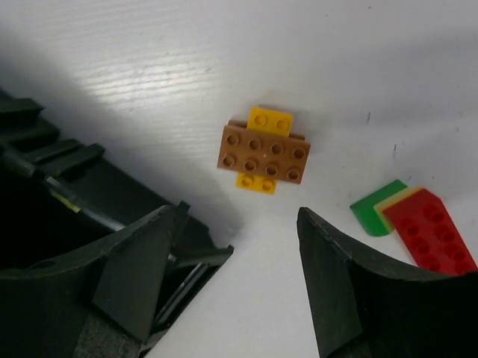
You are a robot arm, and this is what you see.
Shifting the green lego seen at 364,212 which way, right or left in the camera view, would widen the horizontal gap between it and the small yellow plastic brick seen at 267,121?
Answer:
Right
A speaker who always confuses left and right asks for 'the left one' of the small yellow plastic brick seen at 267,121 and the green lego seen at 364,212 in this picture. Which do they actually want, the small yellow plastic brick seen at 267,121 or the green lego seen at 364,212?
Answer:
The green lego
